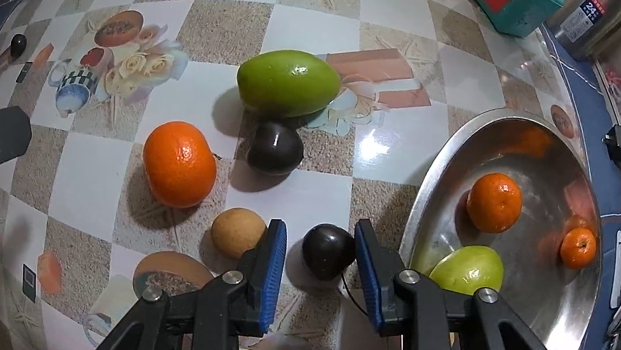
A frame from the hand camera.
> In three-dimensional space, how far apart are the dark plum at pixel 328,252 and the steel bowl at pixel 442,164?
70 mm
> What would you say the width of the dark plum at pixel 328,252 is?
25 mm
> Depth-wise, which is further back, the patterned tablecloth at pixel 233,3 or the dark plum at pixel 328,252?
the patterned tablecloth
